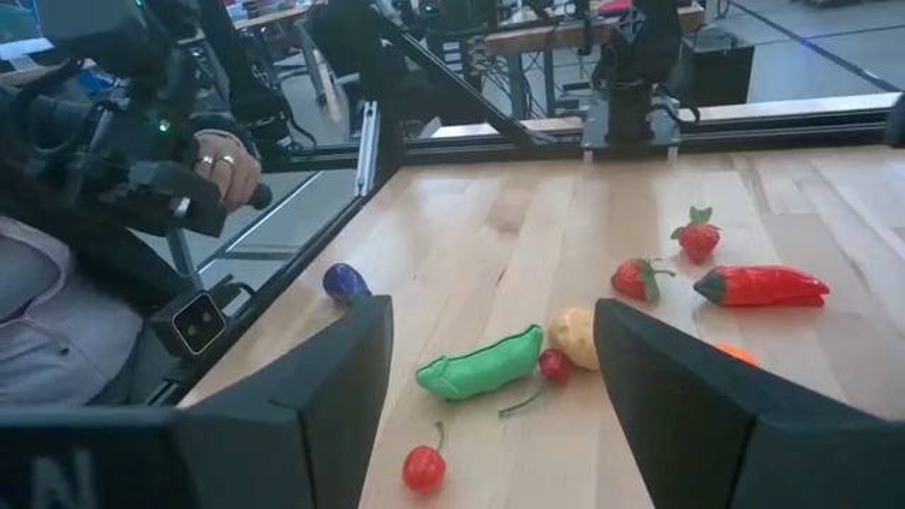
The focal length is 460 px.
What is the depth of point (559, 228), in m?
0.506
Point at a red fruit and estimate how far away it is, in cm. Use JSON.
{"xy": [632, 280], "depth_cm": 37.6}
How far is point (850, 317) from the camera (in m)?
0.327
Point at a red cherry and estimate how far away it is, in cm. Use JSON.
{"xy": [426, 465], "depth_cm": 26.7}
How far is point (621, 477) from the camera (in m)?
0.259
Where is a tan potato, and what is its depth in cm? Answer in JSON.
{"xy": [570, 331], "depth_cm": 32.1}
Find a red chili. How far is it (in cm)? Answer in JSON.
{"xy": [743, 284], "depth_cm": 34.2}
